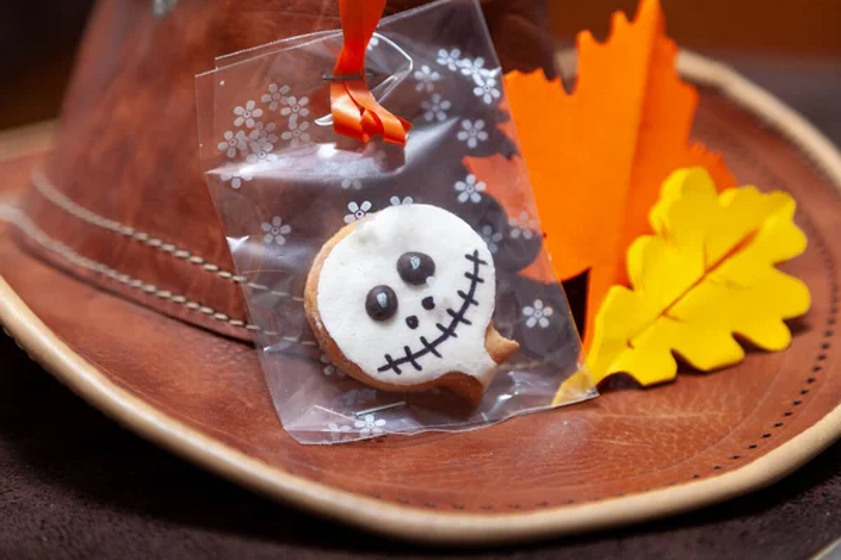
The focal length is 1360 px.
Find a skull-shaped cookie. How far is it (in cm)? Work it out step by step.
Position in the image: (408, 303)
Opposite edges: (327, 244), (501, 361)
Size in pixels = √((501 - 327)² + (361 - 244)²) = 210 px
Physical size ≈ 6.0 cm
Distance from the camera = focal length · physical size / size in pixels = 1360 · 6.0 / 210 = 38.9 cm
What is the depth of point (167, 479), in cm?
38.7
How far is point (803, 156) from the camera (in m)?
0.548
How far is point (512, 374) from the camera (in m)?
0.414
